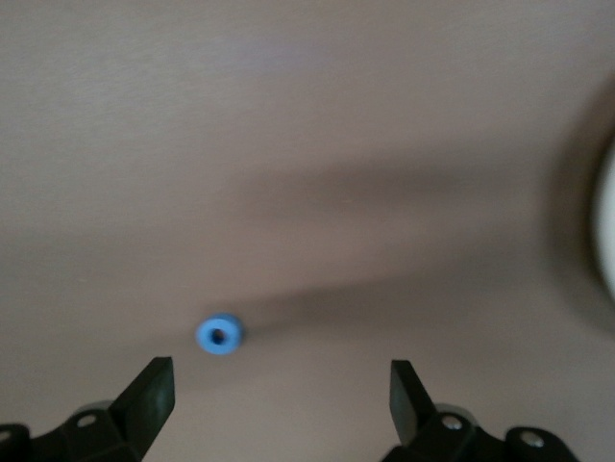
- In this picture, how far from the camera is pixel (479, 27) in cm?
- 19.5 centimetres.
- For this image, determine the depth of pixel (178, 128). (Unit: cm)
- 20.3 centimetres.
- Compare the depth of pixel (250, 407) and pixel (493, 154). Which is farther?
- Pixel (250, 407).
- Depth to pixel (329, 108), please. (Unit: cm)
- 20.3 centimetres.
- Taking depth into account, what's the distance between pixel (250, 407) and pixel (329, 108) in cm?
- 19.9 centimetres.
